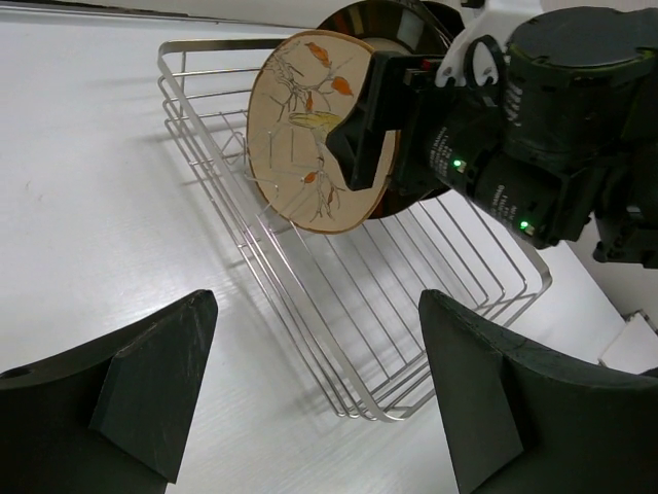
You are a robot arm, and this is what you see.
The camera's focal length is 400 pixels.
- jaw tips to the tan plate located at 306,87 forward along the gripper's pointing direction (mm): 279
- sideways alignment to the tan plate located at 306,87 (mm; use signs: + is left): 17
